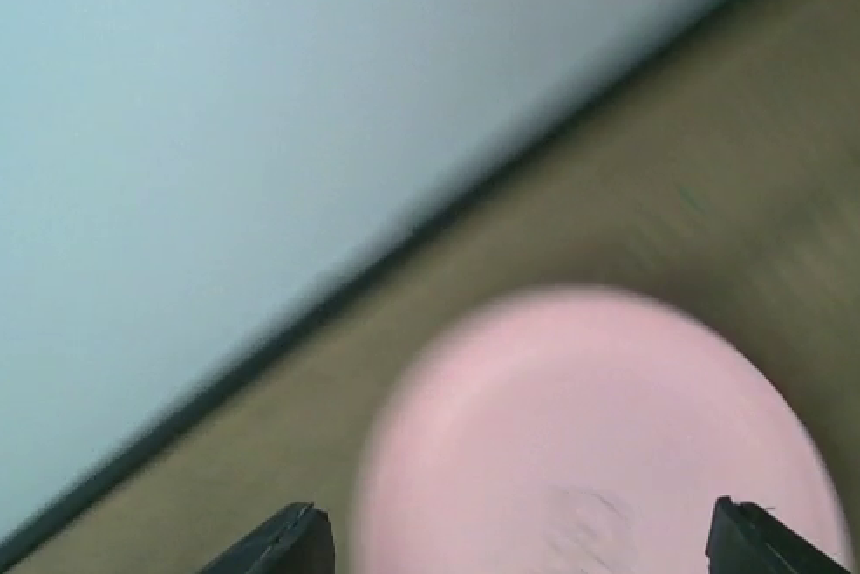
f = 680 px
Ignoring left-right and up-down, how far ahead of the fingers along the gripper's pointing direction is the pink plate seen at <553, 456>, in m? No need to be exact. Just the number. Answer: 0.17
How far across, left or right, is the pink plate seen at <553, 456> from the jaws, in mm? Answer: 16 right
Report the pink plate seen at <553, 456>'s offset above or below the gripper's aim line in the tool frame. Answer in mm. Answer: 118 down
